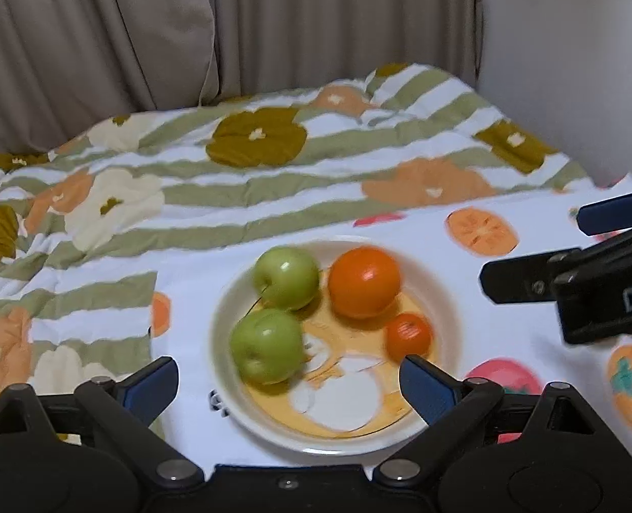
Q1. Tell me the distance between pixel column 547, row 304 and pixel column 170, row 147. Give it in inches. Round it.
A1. Straight line: 38 inches.

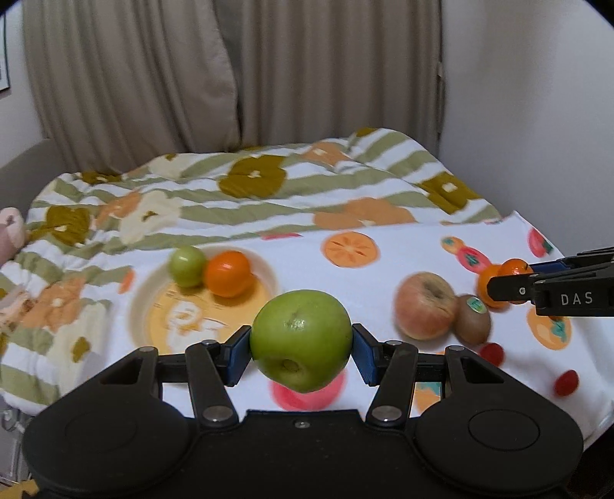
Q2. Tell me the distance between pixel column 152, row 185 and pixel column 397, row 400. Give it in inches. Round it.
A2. Straight line: 48 inches.

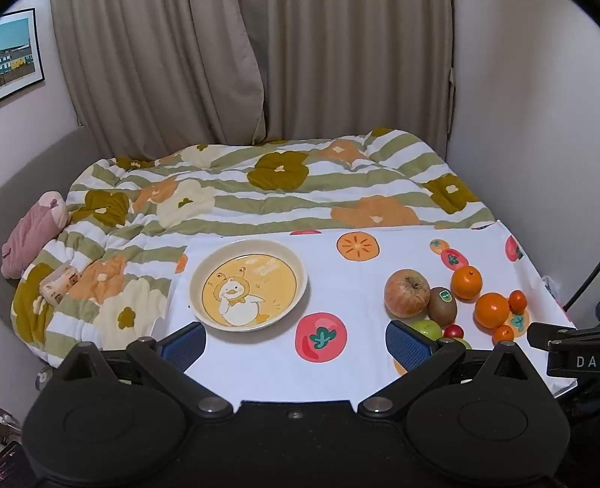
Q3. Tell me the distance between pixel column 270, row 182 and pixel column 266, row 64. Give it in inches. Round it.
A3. Straight line: 25 inches.

